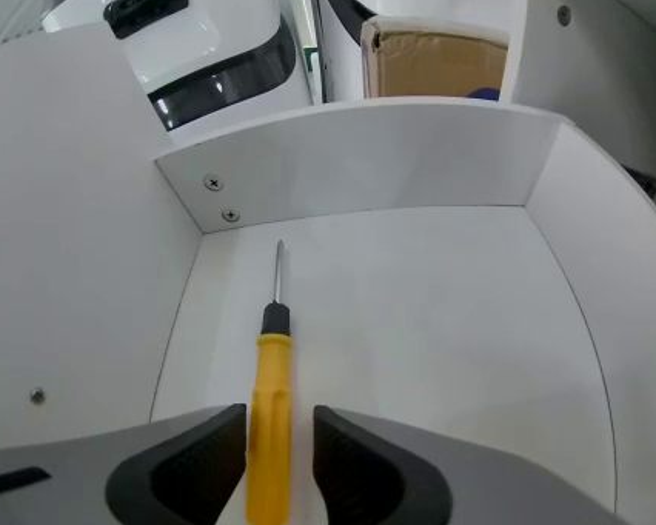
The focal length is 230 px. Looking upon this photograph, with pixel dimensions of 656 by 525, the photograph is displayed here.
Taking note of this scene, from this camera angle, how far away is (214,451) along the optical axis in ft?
0.205

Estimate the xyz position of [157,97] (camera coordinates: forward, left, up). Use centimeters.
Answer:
(37.0, 33.7, 37.0)

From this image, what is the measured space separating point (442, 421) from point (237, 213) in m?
0.197

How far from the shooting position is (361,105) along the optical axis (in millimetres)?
129

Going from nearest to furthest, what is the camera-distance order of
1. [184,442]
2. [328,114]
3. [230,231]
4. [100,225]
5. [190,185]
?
1. [184,442]
2. [100,225]
3. [328,114]
4. [190,185]
5. [230,231]

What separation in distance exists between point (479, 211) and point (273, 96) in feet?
1.685

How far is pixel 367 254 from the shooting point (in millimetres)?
163

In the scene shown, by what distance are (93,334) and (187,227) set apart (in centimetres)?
12.0

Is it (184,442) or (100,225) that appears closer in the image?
(184,442)

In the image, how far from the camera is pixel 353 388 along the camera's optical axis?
0.113 m

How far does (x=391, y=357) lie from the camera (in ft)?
0.398

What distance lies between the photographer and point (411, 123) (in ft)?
0.450

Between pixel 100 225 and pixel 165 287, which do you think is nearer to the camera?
pixel 100 225

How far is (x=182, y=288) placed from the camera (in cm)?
16.3

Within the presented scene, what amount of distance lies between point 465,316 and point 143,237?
0.692 ft

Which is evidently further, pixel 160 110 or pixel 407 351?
pixel 160 110

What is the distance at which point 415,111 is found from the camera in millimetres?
132

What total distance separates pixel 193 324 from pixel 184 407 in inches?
2.33

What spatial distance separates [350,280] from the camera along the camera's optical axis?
15.3 cm

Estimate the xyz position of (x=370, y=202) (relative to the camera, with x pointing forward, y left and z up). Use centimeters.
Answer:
(17.9, -3.2, 4.5)

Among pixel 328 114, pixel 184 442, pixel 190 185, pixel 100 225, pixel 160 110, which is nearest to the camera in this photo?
pixel 184 442

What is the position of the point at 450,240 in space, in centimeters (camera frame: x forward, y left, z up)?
(16.5, -8.8, 1.7)

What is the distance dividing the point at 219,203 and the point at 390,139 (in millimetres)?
133
